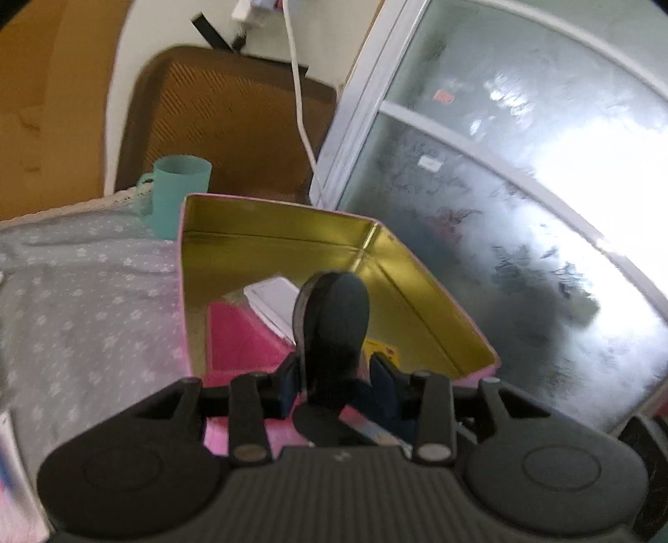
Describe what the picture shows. A black gripper is in front of an open tin with a gold interior holding pink and white items, beside a teal cup and a grey flowered cloth, with a brown chair back and frosted glass panels behind.
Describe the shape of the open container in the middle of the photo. The container is rectangular with raised sides.
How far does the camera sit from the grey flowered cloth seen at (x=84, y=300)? 24.0 cm
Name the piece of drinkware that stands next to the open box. A teal cup stands next to the open box.
